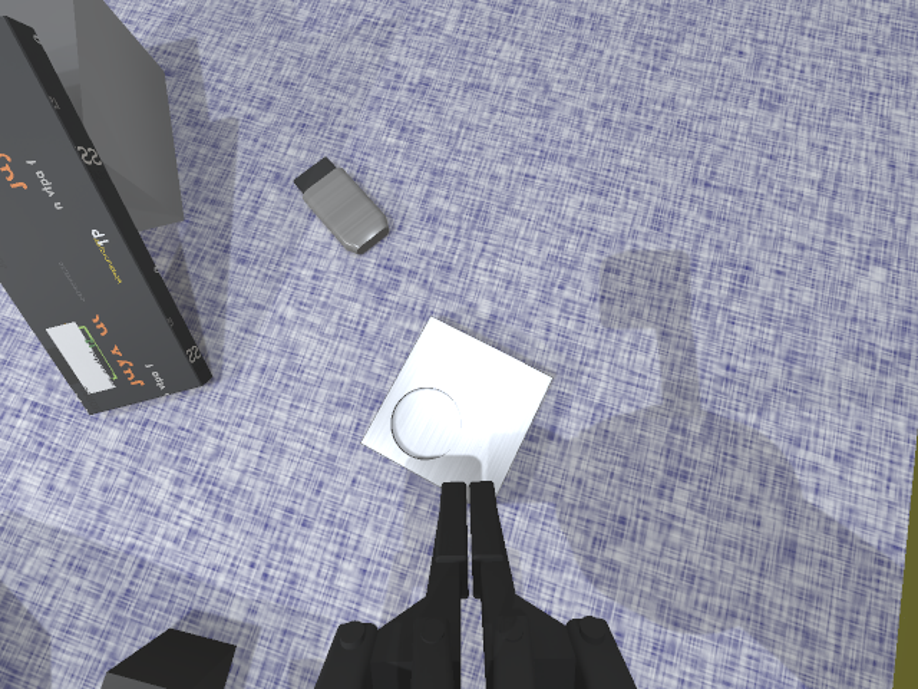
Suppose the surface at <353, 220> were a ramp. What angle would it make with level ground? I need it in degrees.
0
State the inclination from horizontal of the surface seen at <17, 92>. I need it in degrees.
32
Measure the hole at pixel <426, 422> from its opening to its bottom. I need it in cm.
0.4
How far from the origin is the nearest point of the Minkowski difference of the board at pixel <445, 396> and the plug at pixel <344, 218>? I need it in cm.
5.0
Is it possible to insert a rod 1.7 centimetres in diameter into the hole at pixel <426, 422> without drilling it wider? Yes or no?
Yes
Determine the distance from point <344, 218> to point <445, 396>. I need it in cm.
10.1
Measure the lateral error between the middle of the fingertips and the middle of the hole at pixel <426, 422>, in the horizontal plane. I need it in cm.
3.0
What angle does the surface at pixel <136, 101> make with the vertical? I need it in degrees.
0
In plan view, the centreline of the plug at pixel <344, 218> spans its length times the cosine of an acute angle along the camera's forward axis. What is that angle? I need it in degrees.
37
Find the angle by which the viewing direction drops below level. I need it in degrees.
79
